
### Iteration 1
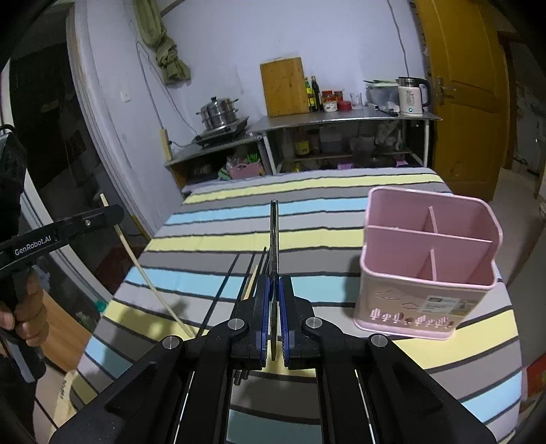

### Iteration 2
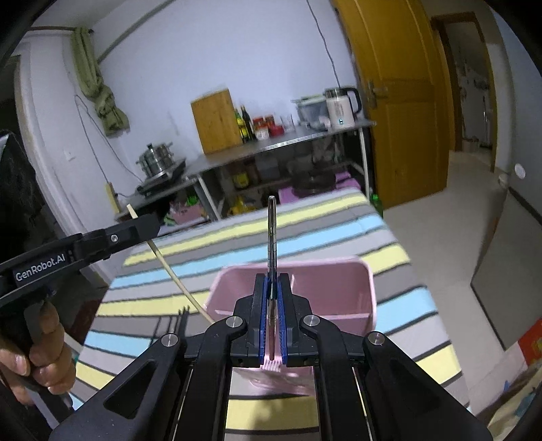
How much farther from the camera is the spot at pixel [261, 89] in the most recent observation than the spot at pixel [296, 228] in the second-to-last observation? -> 34.2 in
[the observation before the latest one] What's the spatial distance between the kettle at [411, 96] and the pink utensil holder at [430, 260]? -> 45.9 in
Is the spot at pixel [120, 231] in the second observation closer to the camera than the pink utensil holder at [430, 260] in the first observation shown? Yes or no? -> Yes
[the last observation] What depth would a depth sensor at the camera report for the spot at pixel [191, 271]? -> 17.6 in
